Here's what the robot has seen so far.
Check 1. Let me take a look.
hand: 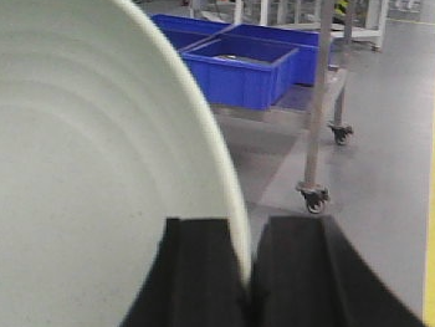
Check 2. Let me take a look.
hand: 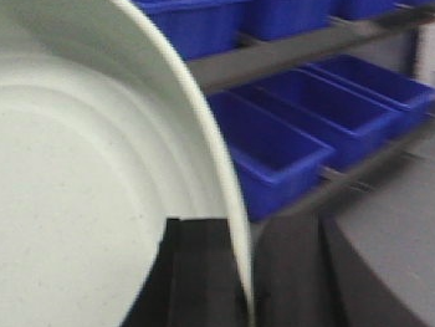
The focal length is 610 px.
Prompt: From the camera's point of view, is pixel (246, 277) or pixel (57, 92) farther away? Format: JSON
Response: {"value": "pixel (57, 92)"}

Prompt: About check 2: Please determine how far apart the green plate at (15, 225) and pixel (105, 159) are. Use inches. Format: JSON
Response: {"value_in": 1.4}

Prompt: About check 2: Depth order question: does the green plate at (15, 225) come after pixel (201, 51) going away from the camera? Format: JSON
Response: {"value": false}

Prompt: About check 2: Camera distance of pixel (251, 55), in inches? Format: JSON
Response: {"value_in": 46.6}

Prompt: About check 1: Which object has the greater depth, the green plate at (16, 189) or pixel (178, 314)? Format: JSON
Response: {"value": "green plate at (16, 189)"}

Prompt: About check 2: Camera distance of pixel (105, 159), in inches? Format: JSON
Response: {"value_in": 6.7}

